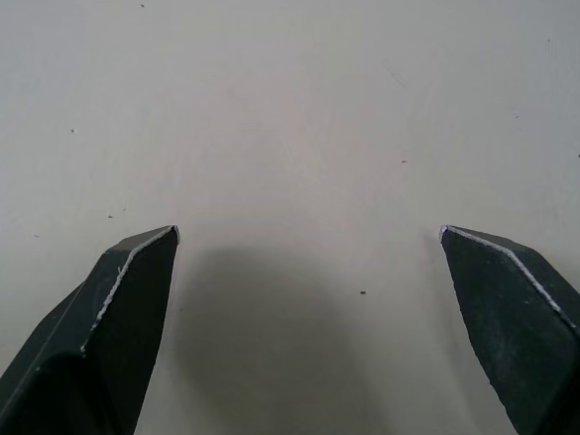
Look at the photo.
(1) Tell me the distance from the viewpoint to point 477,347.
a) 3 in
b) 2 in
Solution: a
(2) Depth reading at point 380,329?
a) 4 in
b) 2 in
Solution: a
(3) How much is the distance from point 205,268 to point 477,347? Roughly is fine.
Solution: 3 in
